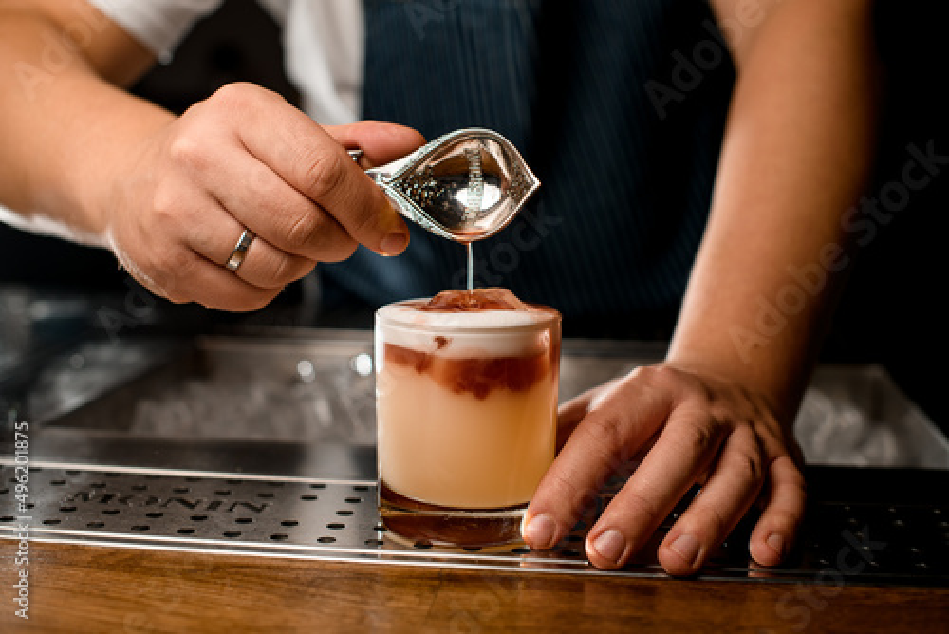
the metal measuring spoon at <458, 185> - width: 47 mm
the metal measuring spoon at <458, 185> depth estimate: 576 mm
